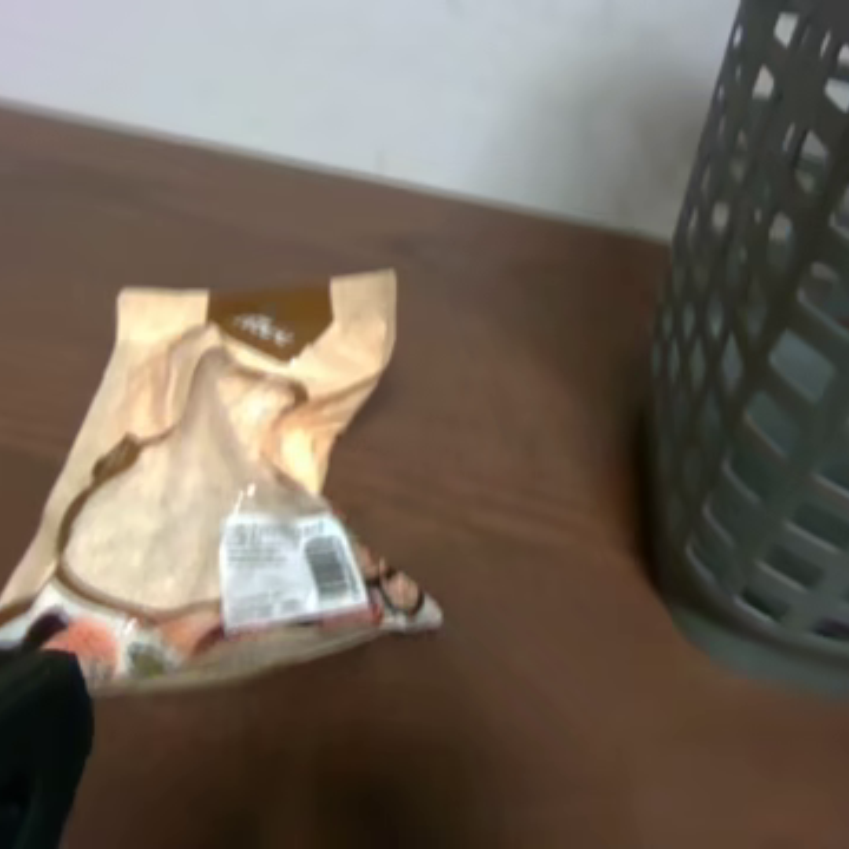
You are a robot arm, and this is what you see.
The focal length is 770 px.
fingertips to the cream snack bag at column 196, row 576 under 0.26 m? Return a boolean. true
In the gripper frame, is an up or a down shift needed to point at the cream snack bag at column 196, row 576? down
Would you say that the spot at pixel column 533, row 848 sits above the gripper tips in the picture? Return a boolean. false
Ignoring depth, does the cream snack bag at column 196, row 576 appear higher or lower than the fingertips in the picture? higher
